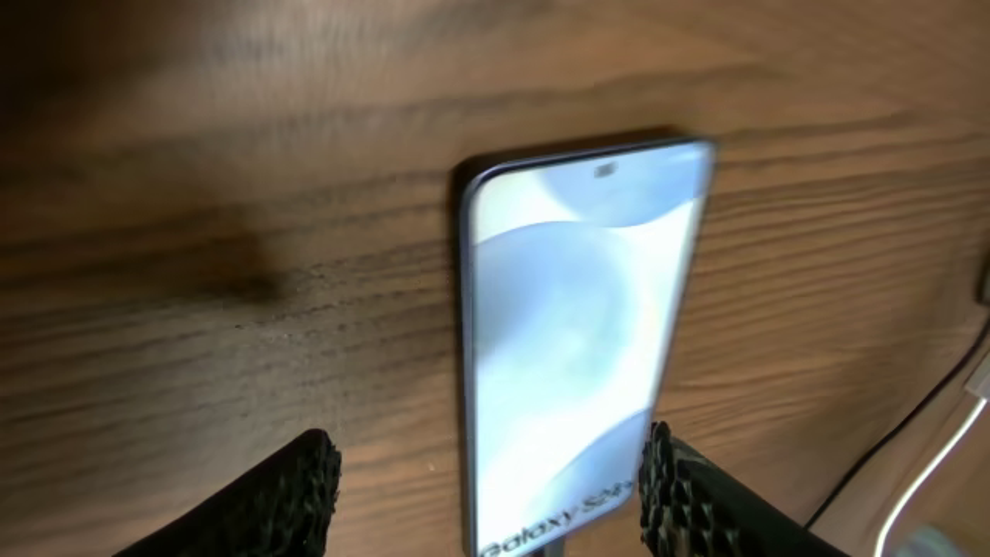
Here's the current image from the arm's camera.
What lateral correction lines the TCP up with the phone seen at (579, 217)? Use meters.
My estimate is 0.022 m to the right.

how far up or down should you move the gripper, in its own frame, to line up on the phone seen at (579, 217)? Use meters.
About 0.031 m up.

